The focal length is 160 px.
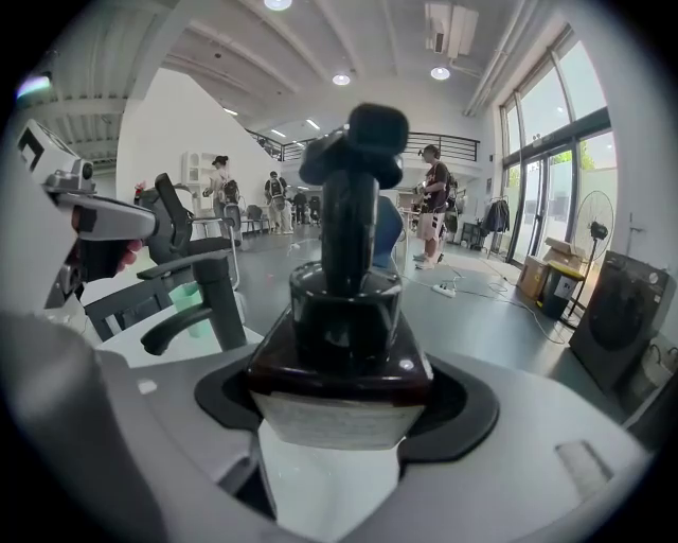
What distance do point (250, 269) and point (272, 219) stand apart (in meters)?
3.021

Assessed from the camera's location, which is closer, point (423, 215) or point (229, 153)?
point (423, 215)

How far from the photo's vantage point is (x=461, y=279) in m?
1.802

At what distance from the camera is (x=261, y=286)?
1.413 m

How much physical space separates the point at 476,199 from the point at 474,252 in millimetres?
2153

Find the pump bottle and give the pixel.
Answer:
(350, 318)

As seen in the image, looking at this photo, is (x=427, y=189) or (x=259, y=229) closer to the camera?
(x=427, y=189)

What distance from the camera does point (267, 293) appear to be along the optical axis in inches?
51.68

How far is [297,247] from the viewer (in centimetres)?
287.2

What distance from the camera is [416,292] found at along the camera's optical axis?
1.465 m

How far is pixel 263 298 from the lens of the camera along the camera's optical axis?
4.014ft

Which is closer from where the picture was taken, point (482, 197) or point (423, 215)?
point (423, 215)

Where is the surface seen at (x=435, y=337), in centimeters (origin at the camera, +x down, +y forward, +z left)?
(45.1, 89.5, -60.9)

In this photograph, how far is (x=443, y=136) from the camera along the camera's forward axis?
3.909 m

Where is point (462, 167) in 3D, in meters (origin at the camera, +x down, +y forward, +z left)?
(-3.251, 3.905, -3.898)

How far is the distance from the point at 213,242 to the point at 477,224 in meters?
5.859

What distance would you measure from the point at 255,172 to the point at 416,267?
4607 millimetres

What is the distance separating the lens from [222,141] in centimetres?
254.7
